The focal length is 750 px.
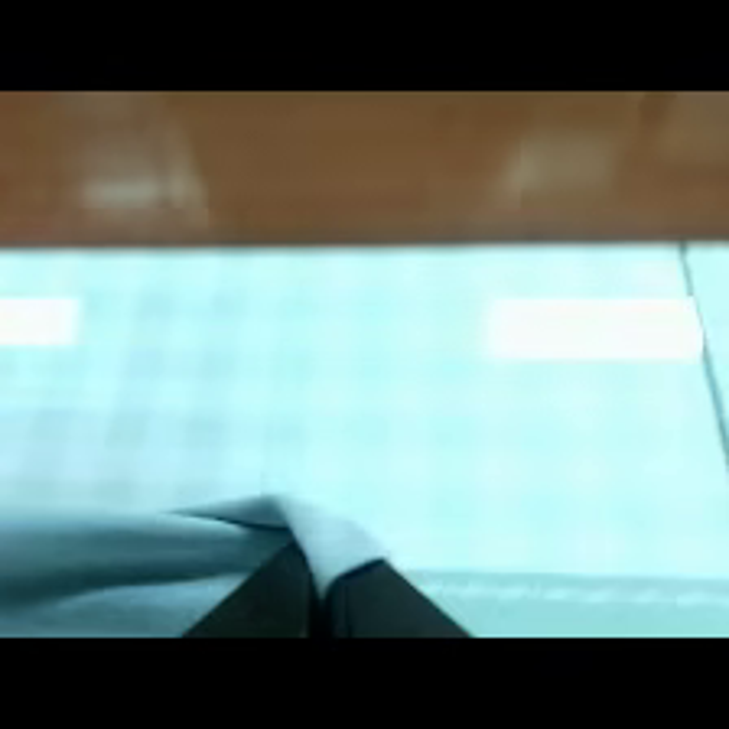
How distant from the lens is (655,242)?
2.638ft

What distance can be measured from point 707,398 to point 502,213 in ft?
0.978

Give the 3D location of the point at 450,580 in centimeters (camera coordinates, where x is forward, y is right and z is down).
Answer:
(64.1, 11.5, 15.1)

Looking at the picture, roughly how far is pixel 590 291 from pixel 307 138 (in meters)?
0.378

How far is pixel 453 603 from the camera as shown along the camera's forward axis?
633 mm

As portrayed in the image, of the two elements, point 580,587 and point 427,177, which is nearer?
point 580,587

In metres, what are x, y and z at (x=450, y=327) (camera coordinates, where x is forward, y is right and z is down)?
(0.778, 0.140, -0.081)

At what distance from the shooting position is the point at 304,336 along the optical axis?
78.7 cm

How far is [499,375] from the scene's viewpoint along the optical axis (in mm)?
742

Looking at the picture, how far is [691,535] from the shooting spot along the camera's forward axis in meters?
0.641

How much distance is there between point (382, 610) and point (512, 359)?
639 mm

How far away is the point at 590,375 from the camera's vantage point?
0.730m

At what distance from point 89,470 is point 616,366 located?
20.59 inches

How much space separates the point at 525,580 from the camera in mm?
637

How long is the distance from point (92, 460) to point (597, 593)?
474mm

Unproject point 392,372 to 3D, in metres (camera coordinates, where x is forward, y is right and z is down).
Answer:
(0.755, 0.077, -0.033)

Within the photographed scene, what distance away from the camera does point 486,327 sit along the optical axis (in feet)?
2.531

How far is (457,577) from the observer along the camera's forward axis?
64.2 cm

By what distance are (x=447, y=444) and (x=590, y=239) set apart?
0.975ft
